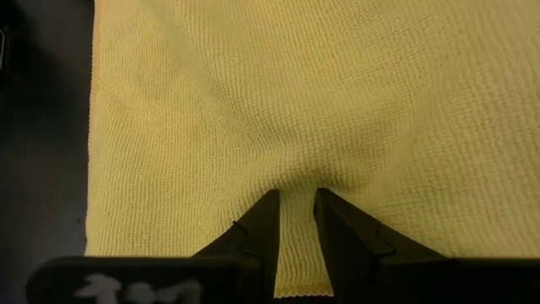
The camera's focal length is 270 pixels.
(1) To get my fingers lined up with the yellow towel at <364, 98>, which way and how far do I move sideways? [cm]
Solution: Right by 2.8 centimetres.
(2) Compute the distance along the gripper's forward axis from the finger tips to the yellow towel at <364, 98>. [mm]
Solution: 17 millimetres.
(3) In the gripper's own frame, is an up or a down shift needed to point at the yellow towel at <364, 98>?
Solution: Up.
